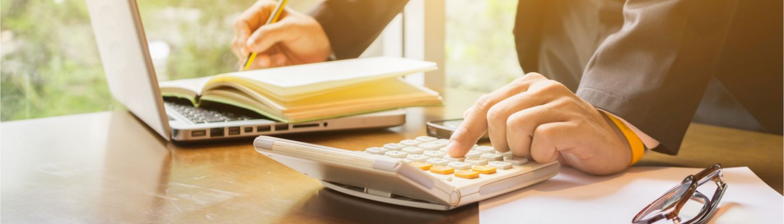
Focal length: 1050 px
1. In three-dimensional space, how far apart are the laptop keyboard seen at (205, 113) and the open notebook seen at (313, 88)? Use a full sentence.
A straight line from the laptop keyboard seen at (205, 113) to the open notebook seen at (313, 88) would be 0.125 m long.
